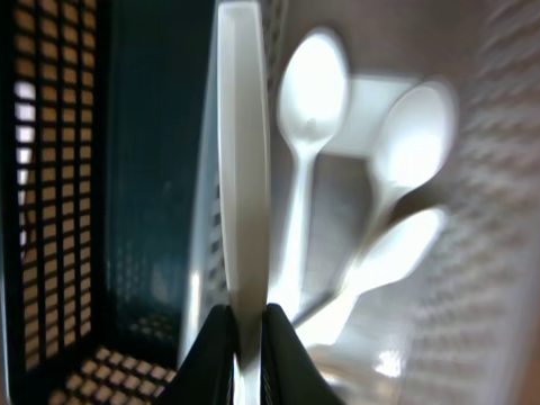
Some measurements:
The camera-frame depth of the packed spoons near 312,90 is 21.7 cm.
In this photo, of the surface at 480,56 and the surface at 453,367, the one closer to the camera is the surface at 480,56.
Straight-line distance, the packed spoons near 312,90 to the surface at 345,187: 6.1 cm.
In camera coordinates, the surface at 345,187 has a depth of 22.4 cm.
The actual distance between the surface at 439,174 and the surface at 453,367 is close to 11.9 cm.
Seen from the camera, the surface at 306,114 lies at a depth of 22.0 cm.
